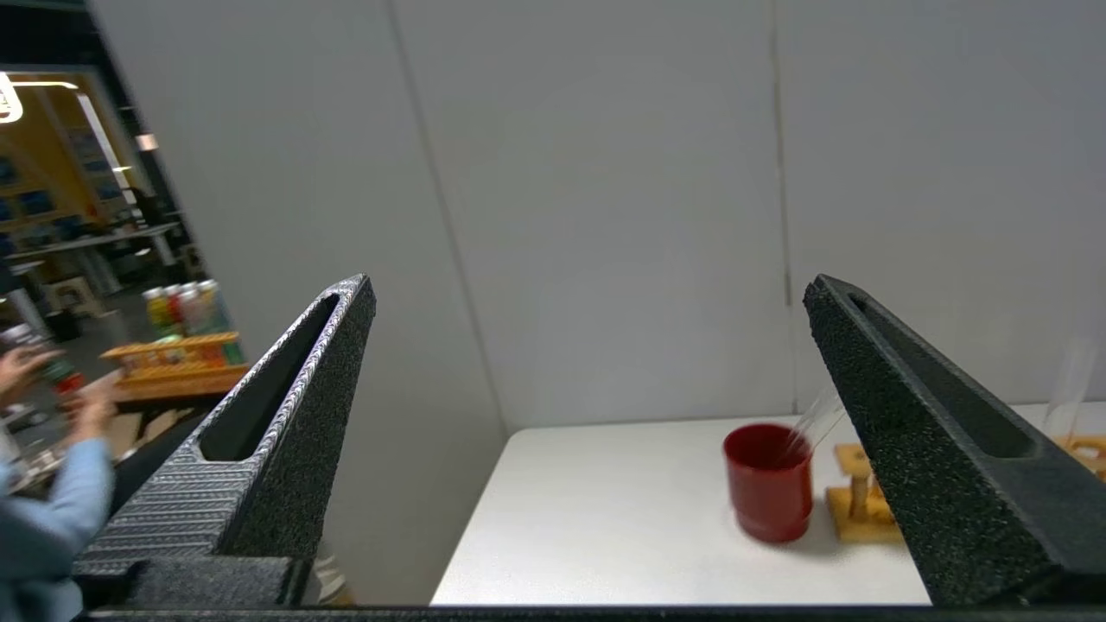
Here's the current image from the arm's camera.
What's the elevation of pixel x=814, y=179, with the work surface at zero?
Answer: It's 28.3 centimetres up.
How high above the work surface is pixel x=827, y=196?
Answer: It's 26.2 centimetres up.
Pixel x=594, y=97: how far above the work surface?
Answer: It's 41.9 centimetres up.
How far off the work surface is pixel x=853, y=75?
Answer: It's 38.2 centimetres up.
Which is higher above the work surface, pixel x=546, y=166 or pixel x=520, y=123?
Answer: It's pixel x=520, y=123.
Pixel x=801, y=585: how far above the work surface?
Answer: Its height is 0.0 centimetres.
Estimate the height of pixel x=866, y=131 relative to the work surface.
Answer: It's 32.3 centimetres up.
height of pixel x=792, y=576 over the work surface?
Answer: Its height is 0.0 centimetres.
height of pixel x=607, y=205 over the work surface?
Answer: It's 29.5 centimetres up.
